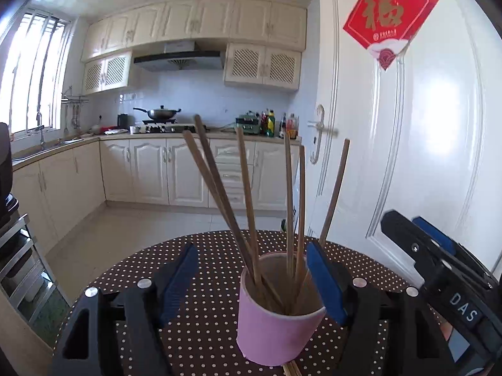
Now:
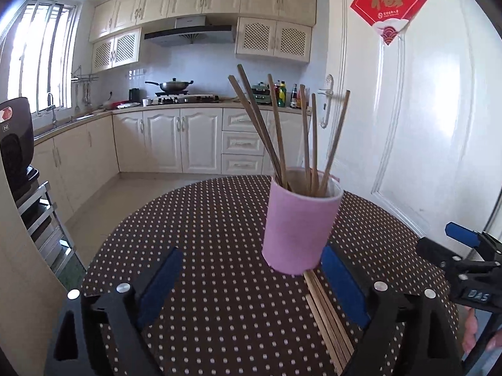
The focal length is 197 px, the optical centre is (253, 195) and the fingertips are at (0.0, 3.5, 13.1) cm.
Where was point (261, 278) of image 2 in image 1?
[235, 372]
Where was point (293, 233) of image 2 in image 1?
[267, 339]
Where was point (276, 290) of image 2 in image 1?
out of view
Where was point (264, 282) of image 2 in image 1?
out of view
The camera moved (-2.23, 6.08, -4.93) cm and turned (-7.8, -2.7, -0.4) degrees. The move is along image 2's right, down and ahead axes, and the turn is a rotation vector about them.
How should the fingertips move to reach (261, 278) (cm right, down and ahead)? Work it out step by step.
Match in image 1: (235, 372)
Lens distortion: too large to triangulate
Depth by eye ≈ 21.0 cm
Right of the camera ≈ 1.0 cm
Down from the camera ≈ 9.5 cm
Offset = (right, down, depth) − fingertips = (1.0, 9.5, 21.0) − (0.0, 3.5, 13.1) = (1.0, 6.0, 7.9) cm
Between the fingers? no
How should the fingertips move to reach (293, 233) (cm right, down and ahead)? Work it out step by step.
Match in image 1: (267, 339)
Lens distortion: too large to triangulate
Depth by eye ≈ 19.4 cm
Right of the camera ≈ 4.1 cm
Down from the camera ≈ 3.9 cm
Offset = (right, down, depth) − fingertips = (4.1, 3.9, 19.4) − (0.0, 3.5, 13.1) = (4.1, 0.4, 6.3) cm
Between the fingers? no
